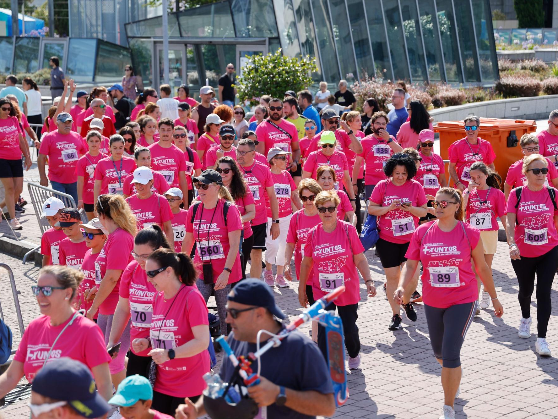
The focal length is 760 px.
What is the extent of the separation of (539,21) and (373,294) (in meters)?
68.9

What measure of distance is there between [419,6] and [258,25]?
22.6 ft

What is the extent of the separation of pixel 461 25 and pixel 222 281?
2562 cm

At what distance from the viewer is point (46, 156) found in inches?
505

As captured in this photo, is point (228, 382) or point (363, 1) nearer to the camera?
point (228, 382)

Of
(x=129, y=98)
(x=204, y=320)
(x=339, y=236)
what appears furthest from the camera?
(x=129, y=98)

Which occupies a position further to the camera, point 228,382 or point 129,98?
point 129,98

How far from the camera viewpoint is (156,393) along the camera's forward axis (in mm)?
5054

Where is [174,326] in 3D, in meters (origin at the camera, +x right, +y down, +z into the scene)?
(-0.69, 0.77, 4.99)

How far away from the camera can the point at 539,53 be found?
44371 mm

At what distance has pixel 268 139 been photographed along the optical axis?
11916 millimetres

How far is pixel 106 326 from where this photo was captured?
253 inches

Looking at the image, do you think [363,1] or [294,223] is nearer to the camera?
[294,223]

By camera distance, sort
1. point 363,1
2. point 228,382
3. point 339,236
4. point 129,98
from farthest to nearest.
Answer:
point 363,1 → point 129,98 → point 339,236 → point 228,382

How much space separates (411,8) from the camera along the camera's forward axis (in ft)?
97.2

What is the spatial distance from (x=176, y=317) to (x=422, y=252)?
7.76 feet

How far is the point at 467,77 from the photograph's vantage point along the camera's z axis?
101 feet

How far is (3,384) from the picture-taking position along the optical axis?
4553 mm

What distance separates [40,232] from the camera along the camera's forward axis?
42.2ft

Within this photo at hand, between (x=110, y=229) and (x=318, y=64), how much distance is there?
72.3 feet

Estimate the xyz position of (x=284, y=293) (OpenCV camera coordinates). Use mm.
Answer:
(79, 1109, 10031)

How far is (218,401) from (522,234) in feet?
17.3

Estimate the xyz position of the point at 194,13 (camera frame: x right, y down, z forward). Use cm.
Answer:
(-323, -748, 2889)
